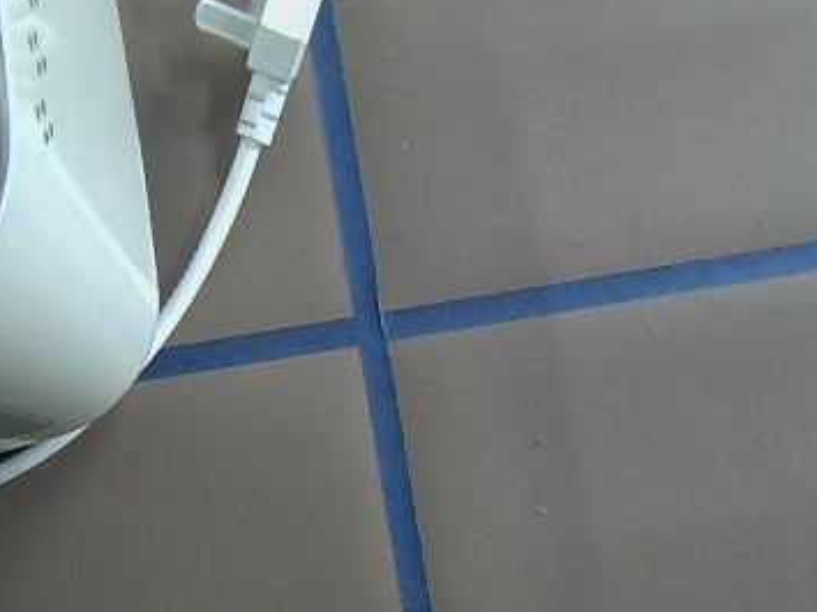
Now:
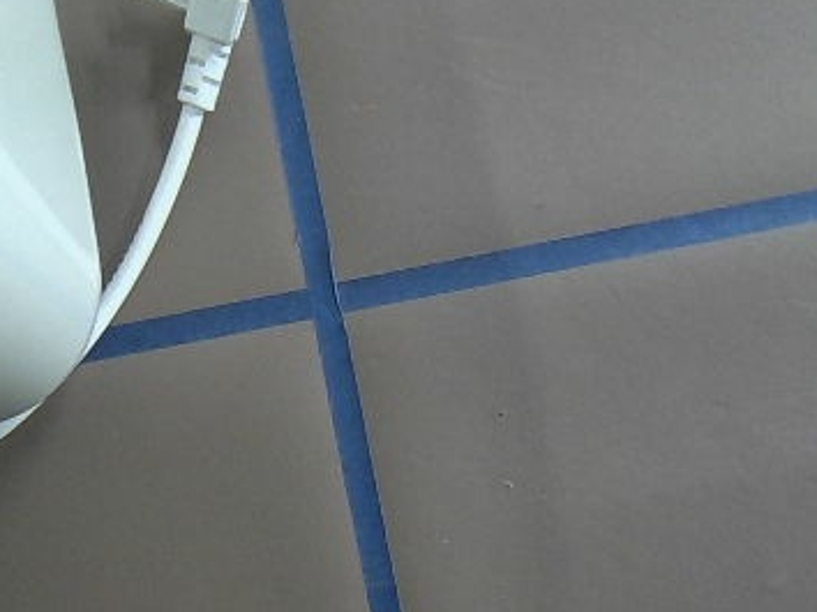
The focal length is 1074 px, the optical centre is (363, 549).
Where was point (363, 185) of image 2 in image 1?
[410, 220]
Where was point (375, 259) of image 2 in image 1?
[419, 291]
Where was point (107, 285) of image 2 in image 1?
[163, 309]
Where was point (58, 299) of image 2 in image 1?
[121, 321]
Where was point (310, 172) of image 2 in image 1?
[360, 205]
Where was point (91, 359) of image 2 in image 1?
[145, 378]
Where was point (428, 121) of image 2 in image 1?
[474, 160]
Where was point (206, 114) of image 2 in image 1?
[263, 148]
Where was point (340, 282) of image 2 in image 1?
[385, 312]
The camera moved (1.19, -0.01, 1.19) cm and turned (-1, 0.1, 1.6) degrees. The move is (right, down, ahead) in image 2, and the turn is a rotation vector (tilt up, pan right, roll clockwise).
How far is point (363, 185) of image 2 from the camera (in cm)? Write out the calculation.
Same point in image 1: (410, 220)
Lens distortion: small
With the camera's turn undone = (410, 220) rotated by (1, -0.1, -1.6) degrees = (399, 198)
Shift in x = 399 - 363 = 36 px
Pixels from centre = 399 - 363 = 36 px
Depth = (focal length · move right - pixels from centre · move ahead) / shift = (1074 · 1.19 - 36 · 1.19) / 36 = (1278.06 - 42.84) / 36 = 1235.22 / 36 = 34.3 cm
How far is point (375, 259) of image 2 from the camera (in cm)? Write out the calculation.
Same point in image 1: (419, 291)
Lens distortion: small
With the camera's turn undone = (419, 291) rotated by (1, -0.1, -1.6) degrees = (410, 270)
Shift in x = 410 - 375 = 35 px
Pixels from centre = 410 - 363 = 47 px
Depth = (focal length · move right - pixels from centre · move ahead) / shift = (1074 · 1.19 - 47 · 1.19) / 35 = (1278.06 - 55.93) / 35 = 1222.13 / 35 = 34.9 cm
